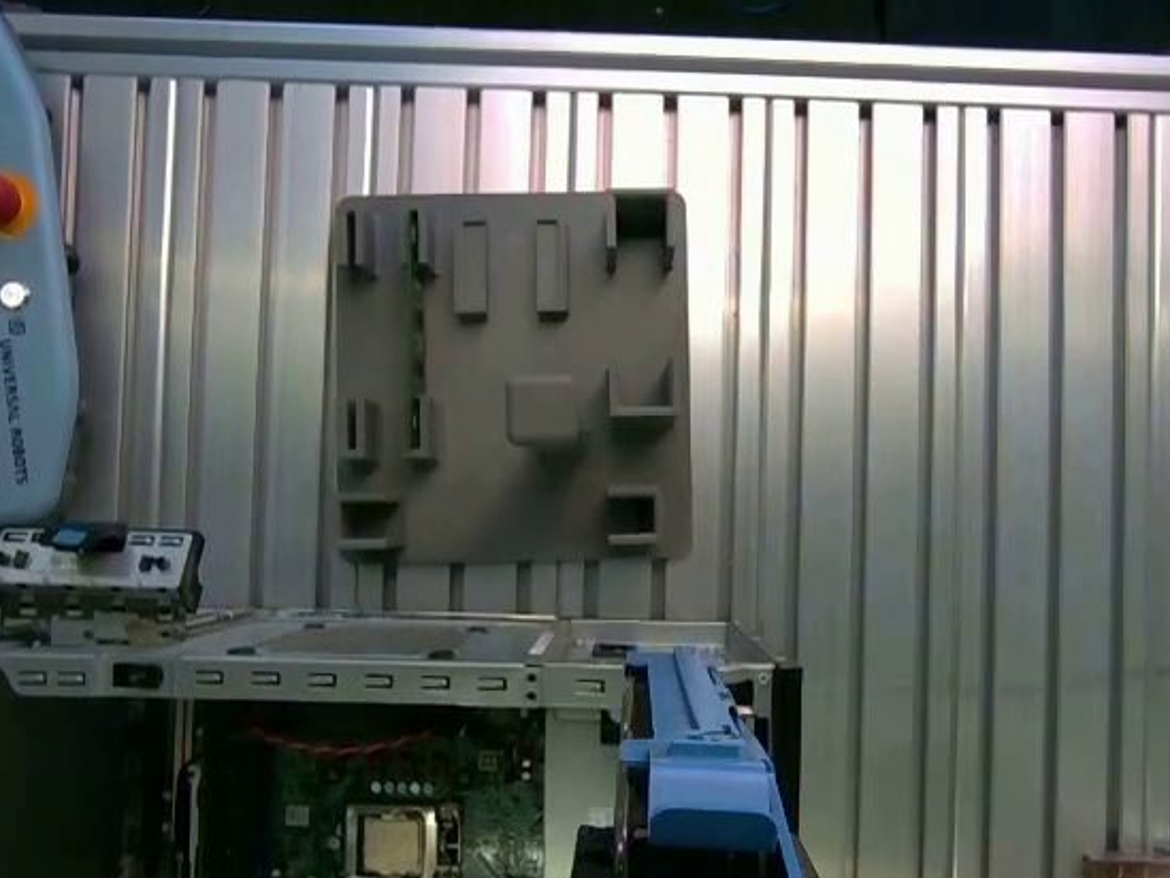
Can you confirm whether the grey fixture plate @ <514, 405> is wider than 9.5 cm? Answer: yes
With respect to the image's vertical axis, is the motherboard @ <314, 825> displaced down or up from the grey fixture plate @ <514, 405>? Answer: down
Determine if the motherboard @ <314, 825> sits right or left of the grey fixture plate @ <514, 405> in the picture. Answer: left
